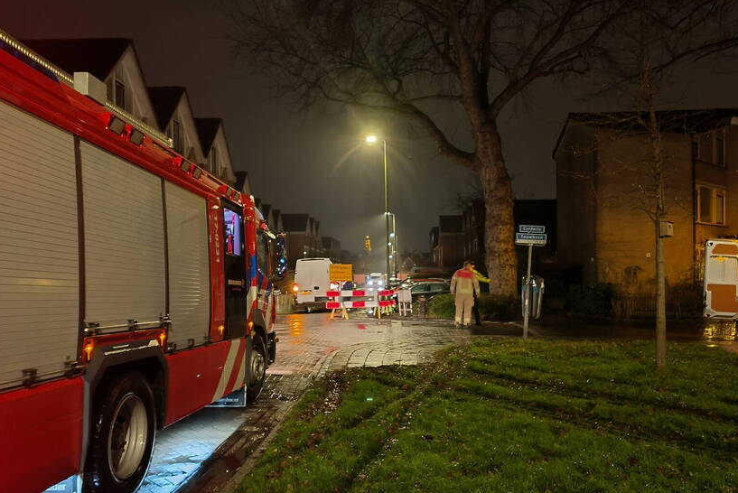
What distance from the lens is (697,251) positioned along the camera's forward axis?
2708 centimetres

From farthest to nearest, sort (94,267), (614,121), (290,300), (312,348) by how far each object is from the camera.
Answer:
1. (290,300)
2. (312,348)
3. (614,121)
4. (94,267)

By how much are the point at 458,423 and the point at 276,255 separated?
14.6 feet

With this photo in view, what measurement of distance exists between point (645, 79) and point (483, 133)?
12.9 m

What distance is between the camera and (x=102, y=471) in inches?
163

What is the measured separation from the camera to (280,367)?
11064 mm

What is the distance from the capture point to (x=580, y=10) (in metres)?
19.6

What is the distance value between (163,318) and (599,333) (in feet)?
48.2

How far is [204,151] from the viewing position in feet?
113

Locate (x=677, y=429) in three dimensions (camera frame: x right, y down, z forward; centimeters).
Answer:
(302, 180, 602)

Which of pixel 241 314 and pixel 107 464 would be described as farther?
pixel 241 314

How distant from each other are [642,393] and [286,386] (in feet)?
16.3

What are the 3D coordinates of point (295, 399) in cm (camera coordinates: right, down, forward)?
(-99, 207, 832)

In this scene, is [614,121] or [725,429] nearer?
[725,429]

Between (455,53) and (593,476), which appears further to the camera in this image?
(455,53)

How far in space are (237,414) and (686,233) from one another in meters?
25.5

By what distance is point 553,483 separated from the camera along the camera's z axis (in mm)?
4428

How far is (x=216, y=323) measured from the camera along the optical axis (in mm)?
6411

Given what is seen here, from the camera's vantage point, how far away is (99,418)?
4077 millimetres

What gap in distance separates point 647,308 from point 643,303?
227 millimetres

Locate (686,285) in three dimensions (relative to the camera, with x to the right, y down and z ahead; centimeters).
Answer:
(1294, 161, 2522)

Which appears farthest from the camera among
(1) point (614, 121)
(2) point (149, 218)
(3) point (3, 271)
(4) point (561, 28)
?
(4) point (561, 28)

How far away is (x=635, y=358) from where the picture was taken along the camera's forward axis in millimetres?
10402
